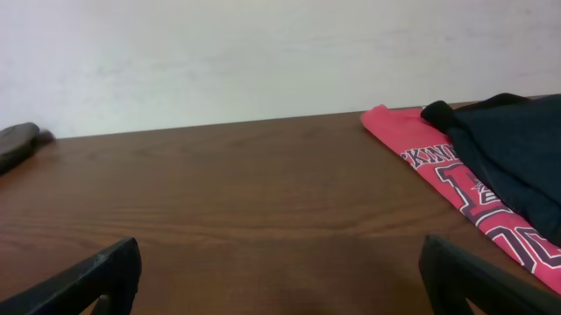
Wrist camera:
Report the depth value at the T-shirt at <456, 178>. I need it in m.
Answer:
0.369 meters
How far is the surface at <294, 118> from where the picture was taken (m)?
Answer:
0.606 meters
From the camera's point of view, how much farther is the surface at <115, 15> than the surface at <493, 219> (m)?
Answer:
0.224 meters
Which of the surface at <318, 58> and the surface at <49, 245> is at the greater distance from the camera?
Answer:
the surface at <318, 58>
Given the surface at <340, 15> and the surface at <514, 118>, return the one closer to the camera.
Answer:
the surface at <514, 118>
